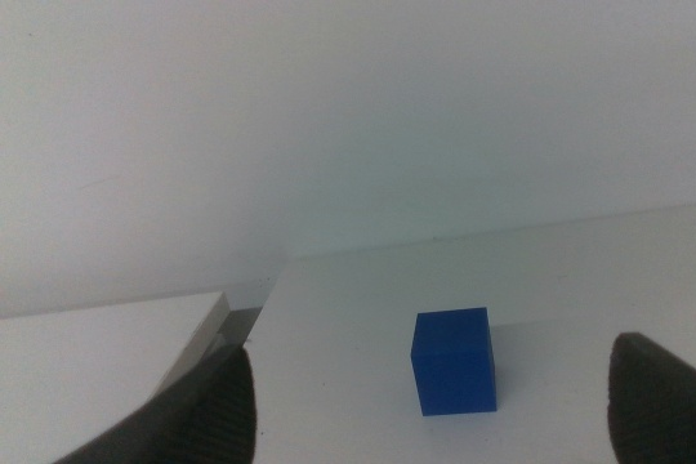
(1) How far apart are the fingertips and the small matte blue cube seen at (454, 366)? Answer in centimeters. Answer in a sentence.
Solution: From the end effector fingertips to the small matte blue cube seen at (454, 366) it is 26.1 cm.
